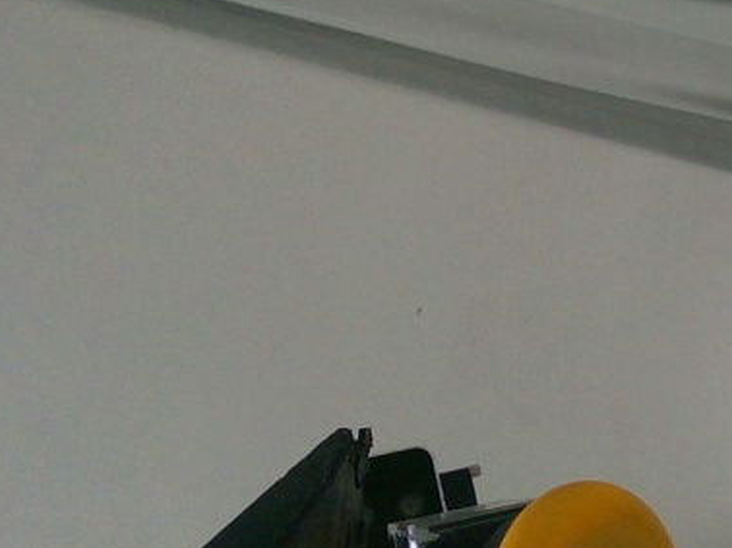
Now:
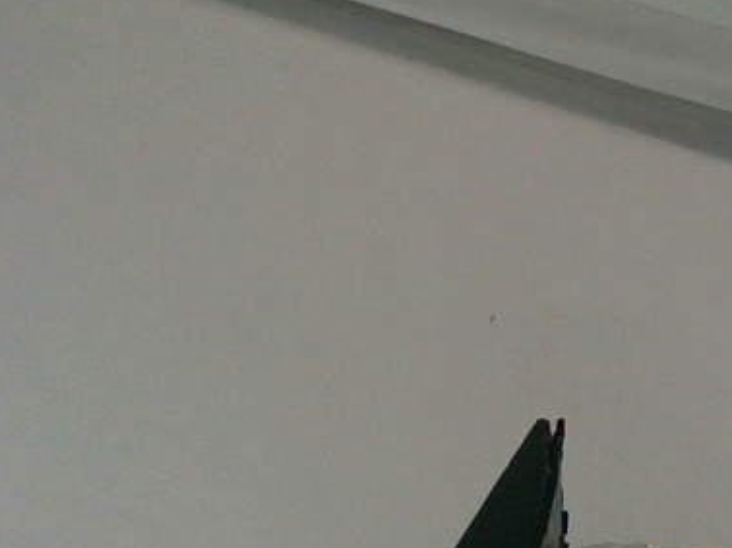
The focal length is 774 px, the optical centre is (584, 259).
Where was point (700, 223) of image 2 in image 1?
[614, 207]
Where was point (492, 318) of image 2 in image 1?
[420, 309]
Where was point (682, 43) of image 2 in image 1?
[584, 37]
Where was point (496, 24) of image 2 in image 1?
[407, 26]
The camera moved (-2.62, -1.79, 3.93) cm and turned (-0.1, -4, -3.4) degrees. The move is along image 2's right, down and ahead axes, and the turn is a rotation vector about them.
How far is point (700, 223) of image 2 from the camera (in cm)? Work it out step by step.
Match in image 1: (614, 207)
Lens distortion: small
Corrected for the turn = (614, 207) rotated by (0.1, 4, 3.4) degrees = (671, 209)
Parallax in x = 671 - 700 = -29 px
Pixels from centre = 671 - 584 = 87 px
Depth = (focal length × move right - pixels from centre × move ahead) / parallax = (774 × (-2.62) - 87 × 3.93) / (-29) = (-2027.88 - 341.91) / (-29) = -2369.79 / (-29) = 81.7 cm
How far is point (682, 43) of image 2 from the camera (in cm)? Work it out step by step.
Match in image 1: (584, 37)
Lens distortion: small
Corrected for the turn = (584, 37) rotated by (0.1, 4, 3.4) degrees = (651, 37)
Parallax in x = 651 - 682 = -31 px
Pixels from centre = 651 - 584 = 67 px
Depth = (focal length × move right - pixels from centre × move ahead) / parallax = (774 × (-2.62) - 67 × 3.93) / (-31) = (-2027.88 - 263.31) / (-31) = -2291.19 / (-31) = 73.9 cm
